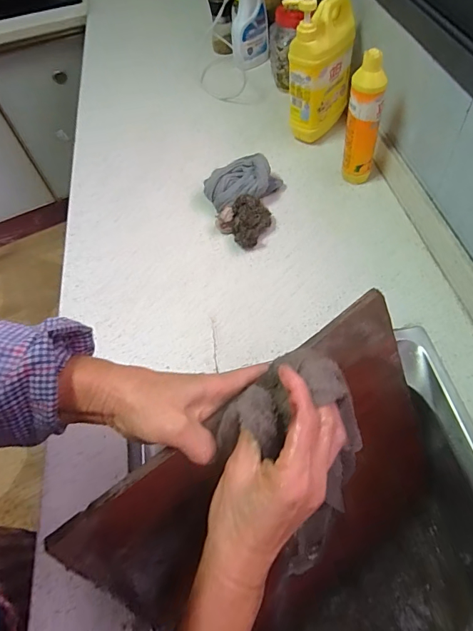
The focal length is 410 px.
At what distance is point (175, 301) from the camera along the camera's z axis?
0.626 metres

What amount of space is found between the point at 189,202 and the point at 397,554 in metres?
0.614

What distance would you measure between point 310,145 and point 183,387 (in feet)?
2.058

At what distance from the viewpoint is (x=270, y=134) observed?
2.604 ft

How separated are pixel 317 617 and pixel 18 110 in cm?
155.5

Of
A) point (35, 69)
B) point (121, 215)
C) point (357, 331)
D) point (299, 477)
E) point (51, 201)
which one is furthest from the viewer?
point (51, 201)

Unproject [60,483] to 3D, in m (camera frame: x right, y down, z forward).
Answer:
(-0.194, 0.182, 0.528)

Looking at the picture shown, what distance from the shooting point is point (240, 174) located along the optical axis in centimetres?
69.1

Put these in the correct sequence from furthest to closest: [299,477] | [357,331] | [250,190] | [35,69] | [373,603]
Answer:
[35,69], [250,190], [373,603], [357,331], [299,477]

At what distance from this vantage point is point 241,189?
675 millimetres

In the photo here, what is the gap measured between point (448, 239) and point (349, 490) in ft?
1.206

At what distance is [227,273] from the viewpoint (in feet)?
2.128

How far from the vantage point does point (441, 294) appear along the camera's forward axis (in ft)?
1.920

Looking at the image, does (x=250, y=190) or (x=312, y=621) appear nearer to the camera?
(x=312, y=621)

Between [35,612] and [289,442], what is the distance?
344 millimetres

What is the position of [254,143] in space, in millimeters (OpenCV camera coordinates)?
(37, -349, 781)

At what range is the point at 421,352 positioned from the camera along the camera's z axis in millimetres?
537

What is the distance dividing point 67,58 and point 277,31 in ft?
2.392

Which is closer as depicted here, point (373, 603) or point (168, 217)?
point (373, 603)

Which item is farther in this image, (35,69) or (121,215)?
(35,69)

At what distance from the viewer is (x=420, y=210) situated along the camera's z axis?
24.86 inches

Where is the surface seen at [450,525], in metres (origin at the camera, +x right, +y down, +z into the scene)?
(0.294, 0.278, 0.579)

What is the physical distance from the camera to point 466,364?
20.94 inches
